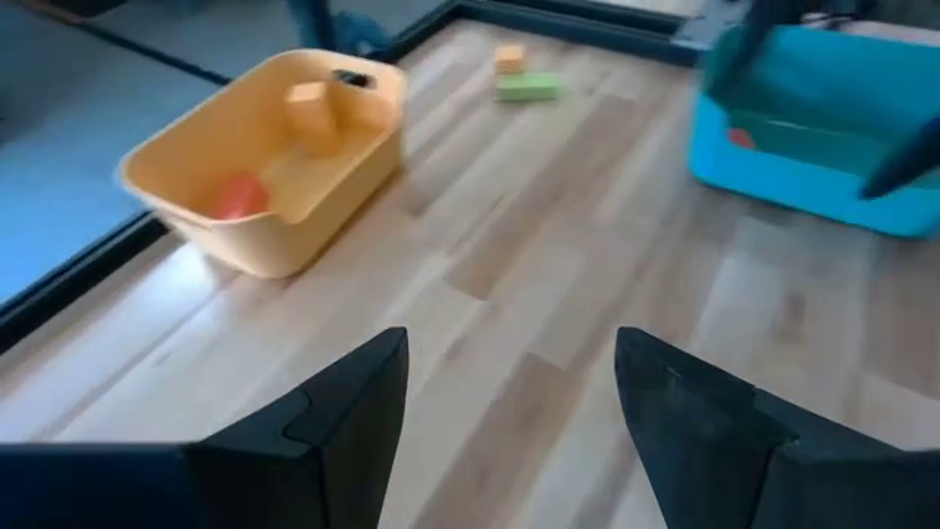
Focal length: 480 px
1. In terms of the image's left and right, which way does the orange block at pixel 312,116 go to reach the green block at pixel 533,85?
right
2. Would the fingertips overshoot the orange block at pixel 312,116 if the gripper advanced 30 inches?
yes
